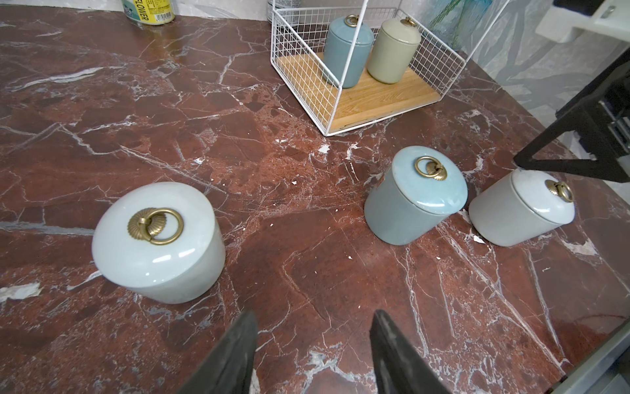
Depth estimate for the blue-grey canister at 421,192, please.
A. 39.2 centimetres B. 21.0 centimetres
B
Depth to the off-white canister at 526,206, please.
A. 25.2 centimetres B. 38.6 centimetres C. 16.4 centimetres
A
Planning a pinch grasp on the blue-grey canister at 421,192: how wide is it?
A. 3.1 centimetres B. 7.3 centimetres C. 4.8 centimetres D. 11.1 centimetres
B
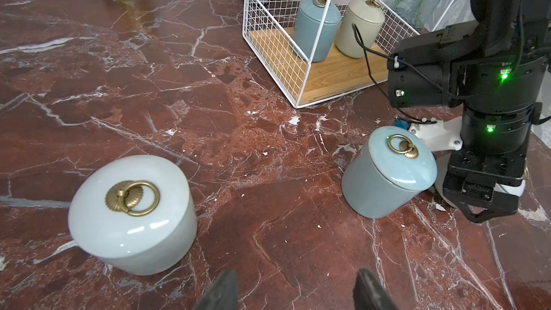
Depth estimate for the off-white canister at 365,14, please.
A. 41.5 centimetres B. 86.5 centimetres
A
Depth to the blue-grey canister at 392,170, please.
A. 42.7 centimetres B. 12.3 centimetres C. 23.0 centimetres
C
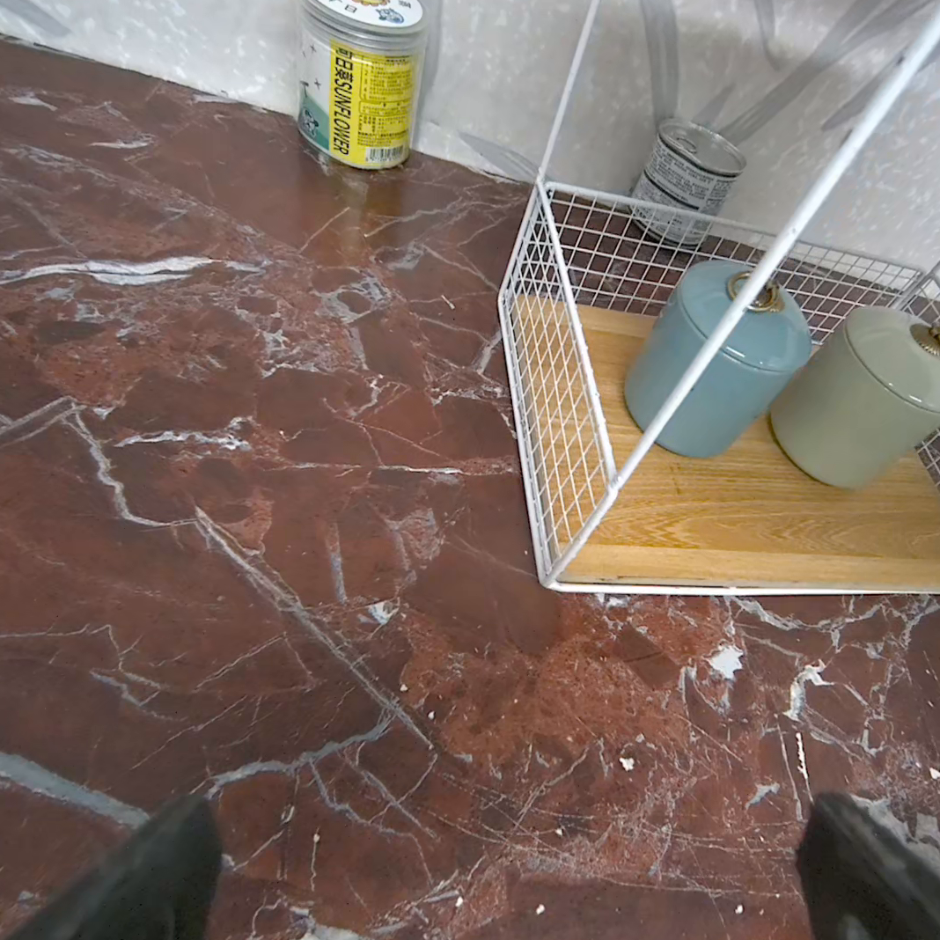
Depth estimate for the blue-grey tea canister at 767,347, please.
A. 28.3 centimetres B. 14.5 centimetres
A
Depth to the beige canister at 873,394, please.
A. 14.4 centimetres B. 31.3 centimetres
B
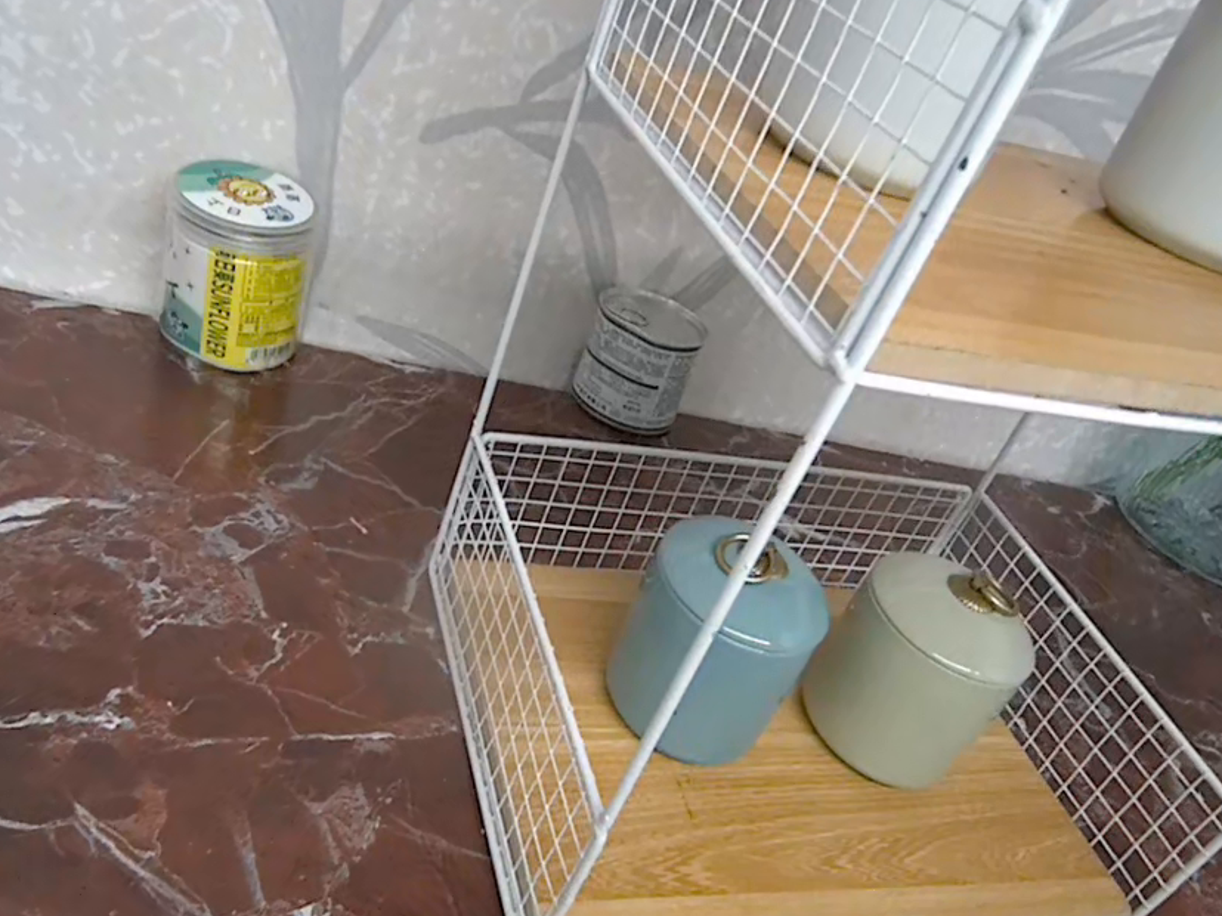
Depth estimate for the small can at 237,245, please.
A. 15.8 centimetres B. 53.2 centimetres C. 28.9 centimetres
B
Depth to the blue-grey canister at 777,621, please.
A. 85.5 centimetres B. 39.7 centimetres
B
